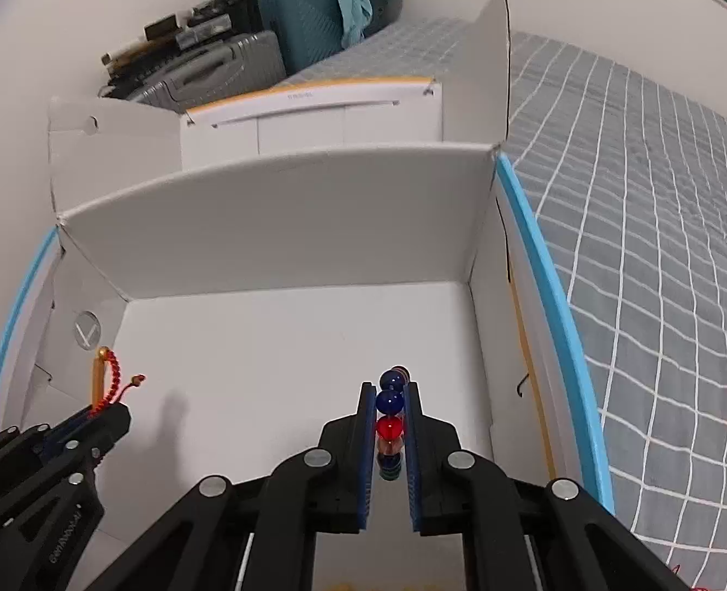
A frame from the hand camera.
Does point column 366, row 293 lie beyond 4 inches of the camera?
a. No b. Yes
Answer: b
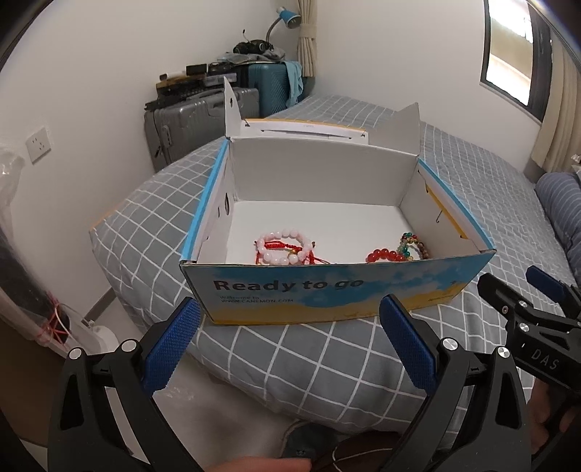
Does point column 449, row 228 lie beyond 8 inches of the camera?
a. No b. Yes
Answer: b
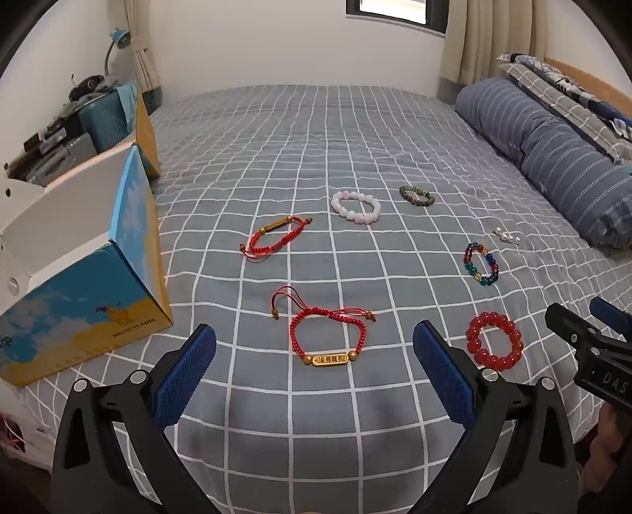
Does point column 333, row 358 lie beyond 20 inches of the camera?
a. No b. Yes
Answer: a
